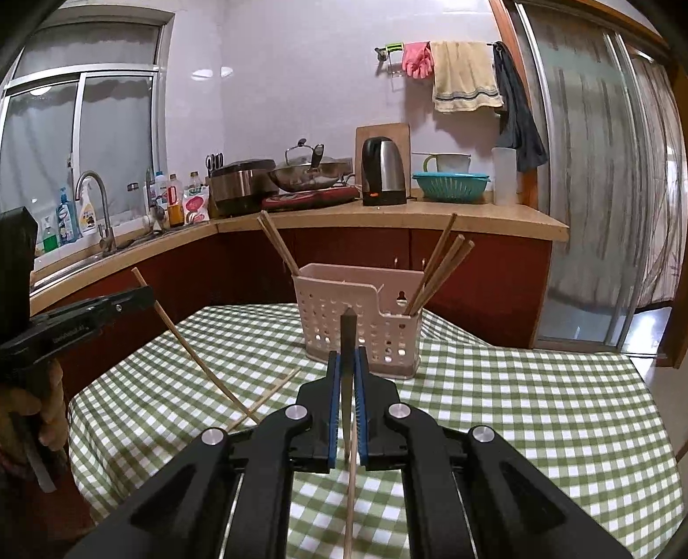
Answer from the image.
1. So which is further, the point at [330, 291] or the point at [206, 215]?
the point at [206, 215]
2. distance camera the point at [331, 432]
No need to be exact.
7 cm
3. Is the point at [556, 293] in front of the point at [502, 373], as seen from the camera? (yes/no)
no
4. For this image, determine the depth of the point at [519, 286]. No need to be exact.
58 cm
